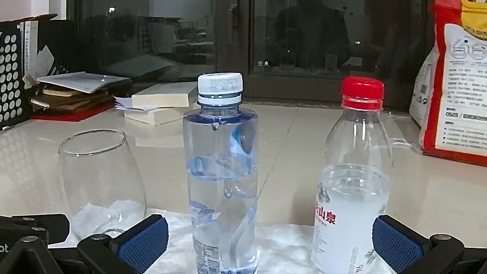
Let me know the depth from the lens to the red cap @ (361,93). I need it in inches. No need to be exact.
9
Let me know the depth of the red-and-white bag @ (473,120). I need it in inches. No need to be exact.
20
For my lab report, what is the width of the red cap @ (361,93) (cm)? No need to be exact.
3
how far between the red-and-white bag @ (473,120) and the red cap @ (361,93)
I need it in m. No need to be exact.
0.41
